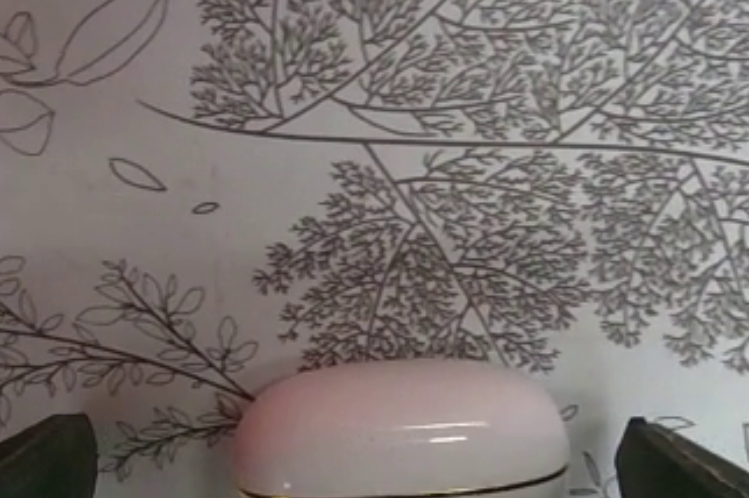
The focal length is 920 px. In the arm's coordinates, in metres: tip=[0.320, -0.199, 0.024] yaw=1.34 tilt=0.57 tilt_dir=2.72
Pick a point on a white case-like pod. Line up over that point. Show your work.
White case-like pod: pixel (396, 485)
Spot straight below the gripper: (357, 442)
Error right in the image ≈ 0.004 m
Error up in the image ≈ 0.001 m
Image right, in the arm's axes = (cos(yaw), sin(yaw)) = (cos(1.34), sin(1.34)) = (0.229, 0.973)
Image up, in the arm's axes = (-sin(yaw), cos(yaw)) = (-0.973, 0.229)
Move = error right · image right + error up · image up = 0.004 · (0.229, 0.973) + 0.001 · (-0.973, 0.229) = (0.000, 0.004) m
Goal = tip + move = (0.320, -0.199) + (0.000, 0.004) = (0.320, -0.195) m
Length of the move = √(0.000² + 0.004²) = 0.004 m
Lined up before the move (within 0.02 m)? 0.004 < 0.02, so yes
